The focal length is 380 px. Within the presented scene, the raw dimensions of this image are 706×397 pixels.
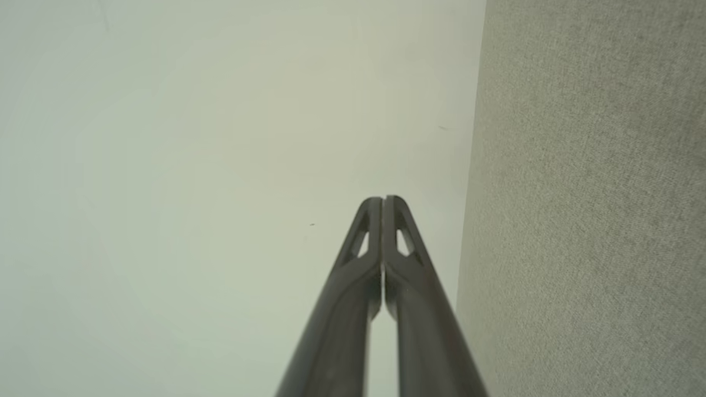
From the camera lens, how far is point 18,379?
2.059 feet

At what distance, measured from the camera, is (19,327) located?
23.75 inches

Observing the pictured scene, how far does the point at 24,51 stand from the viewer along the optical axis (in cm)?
47.8

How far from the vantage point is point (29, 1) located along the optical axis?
459 mm

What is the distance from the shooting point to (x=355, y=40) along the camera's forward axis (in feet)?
1.611

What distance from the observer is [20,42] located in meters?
0.475

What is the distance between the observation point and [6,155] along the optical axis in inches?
20.60

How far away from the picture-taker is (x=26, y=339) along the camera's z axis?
2.000ft
